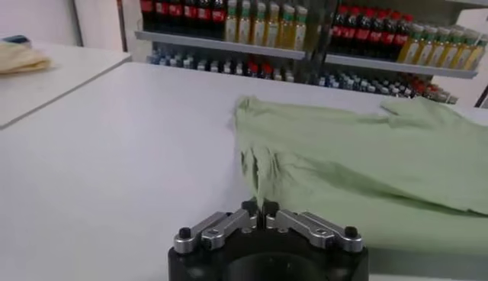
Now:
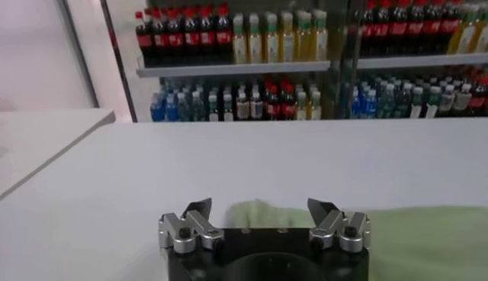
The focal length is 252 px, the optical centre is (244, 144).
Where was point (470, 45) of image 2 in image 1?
[414, 58]
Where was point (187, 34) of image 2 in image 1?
[186, 7]
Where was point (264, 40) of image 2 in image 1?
[252, 24]
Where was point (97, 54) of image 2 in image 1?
[90, 10]
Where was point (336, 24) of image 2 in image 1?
[314, 21]
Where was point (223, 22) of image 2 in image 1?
[219, 2]
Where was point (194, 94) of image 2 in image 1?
[184, 62]
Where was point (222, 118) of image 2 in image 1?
hidden
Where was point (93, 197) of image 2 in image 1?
[137, 94]
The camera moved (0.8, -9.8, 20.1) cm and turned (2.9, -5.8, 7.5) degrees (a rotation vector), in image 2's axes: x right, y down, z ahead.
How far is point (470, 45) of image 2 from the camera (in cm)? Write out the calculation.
Match in image 1: (414, 58)
Lens distortion: small
With the camera's turn undone = (414, 58) rotated by (-2.9, 5.8, -7.5) degrees = (437, 42)
Parallax in x = 437 - 470 = -33 px
Pixels from centre = 437 - 244 = 193 px
Depth = (focal length × move right - pixels from centre × move ahead) / parallax = (252 × 0.8 - 193 × 20.1) / (-33) = (201.6 - 3879.3) / (-33) = -3677.7 / (-33) = 111.4 cm
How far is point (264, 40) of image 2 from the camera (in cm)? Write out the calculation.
Match in image 1: (252, 24)
Lens distortion: small
With the camera's turn undone = (252, 24) rotated by (-2.9, 5.8, -7.5) degrees = (262, 37)
Parallax in y = 37 - 40 = -3 px, too small to triangulate
Depth by eye ≈ 114.2 cm
